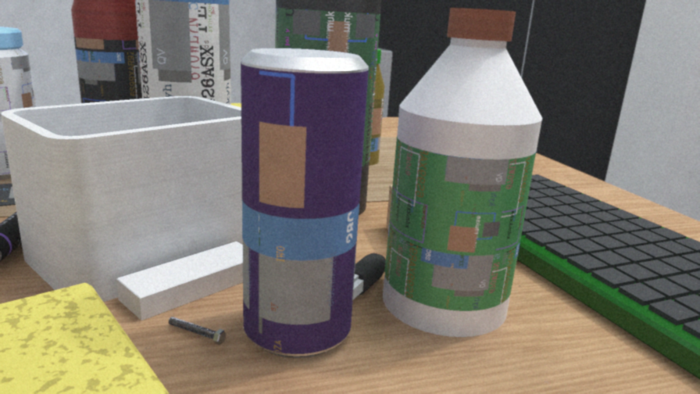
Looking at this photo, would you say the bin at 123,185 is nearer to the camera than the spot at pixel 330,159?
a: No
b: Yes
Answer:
a
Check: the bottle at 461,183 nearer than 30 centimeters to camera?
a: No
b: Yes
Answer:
b
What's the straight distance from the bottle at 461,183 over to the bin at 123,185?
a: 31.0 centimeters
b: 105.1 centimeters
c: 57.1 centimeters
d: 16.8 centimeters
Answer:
d
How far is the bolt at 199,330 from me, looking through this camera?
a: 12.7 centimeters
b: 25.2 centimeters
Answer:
b
